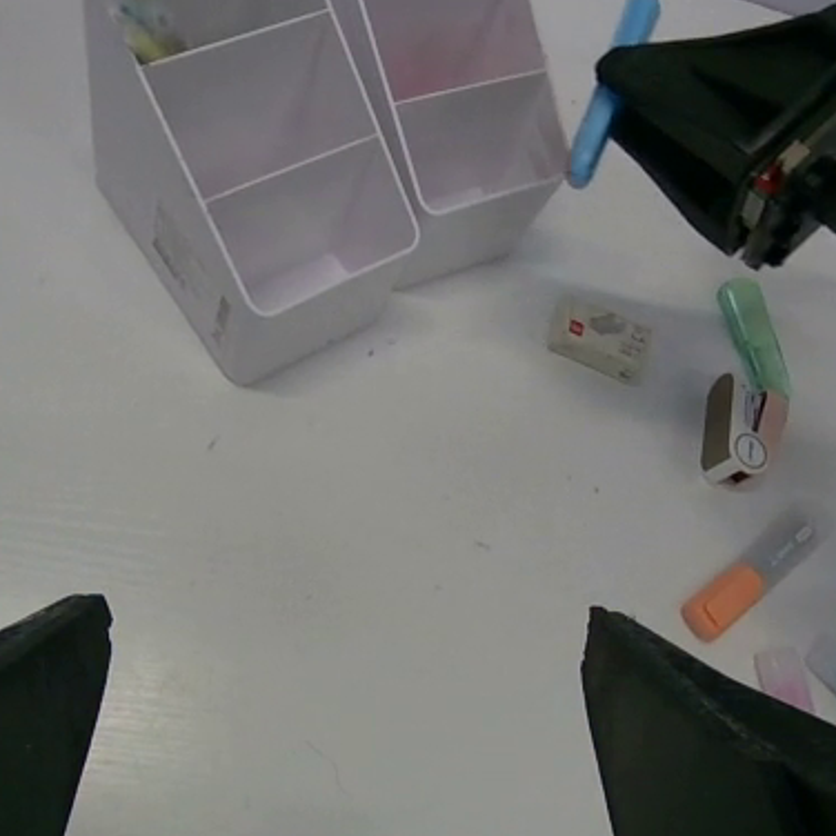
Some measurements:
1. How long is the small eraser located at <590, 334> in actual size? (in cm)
5.7cm.
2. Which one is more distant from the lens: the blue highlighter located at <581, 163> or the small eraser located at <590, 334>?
The small eraser.
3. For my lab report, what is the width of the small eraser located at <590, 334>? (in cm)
3.3cm.
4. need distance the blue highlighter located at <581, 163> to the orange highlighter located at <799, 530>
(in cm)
25.2cm.
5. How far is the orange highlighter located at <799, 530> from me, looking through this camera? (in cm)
48.7cm.
